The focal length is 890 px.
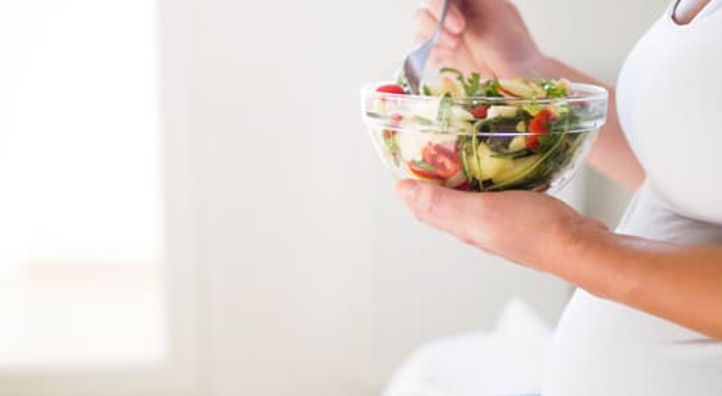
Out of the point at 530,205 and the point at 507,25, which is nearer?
the point at 530,205

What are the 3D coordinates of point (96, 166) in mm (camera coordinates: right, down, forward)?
(-630, -75, 2115)

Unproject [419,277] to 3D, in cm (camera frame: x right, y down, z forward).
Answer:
(13, 17, 192)

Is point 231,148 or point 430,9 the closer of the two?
point 430,9

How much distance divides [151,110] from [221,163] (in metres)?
0.26

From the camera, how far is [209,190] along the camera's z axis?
6.43 feet

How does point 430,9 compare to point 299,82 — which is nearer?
point 430,9

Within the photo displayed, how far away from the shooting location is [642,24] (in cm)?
193

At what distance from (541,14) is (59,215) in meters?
1.22

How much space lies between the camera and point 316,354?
2.07 meters

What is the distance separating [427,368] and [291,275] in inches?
18.1

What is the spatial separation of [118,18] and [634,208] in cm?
146

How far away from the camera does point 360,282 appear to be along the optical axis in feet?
6.61

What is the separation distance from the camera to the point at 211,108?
1.91 meters

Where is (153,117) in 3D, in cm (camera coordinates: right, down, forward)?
(-48, -19, 207)

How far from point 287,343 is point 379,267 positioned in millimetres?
314

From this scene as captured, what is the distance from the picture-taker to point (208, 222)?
1.98 m

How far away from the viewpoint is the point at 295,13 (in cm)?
188

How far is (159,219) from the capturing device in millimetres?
2083

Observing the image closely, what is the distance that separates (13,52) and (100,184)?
1.19ft

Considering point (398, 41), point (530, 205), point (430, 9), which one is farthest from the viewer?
point (398, 41)

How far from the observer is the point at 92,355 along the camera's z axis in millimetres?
2186

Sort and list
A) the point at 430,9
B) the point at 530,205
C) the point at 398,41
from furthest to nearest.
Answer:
1. the point at 398,41
2. the point at 430,9
3. the point at 530,205
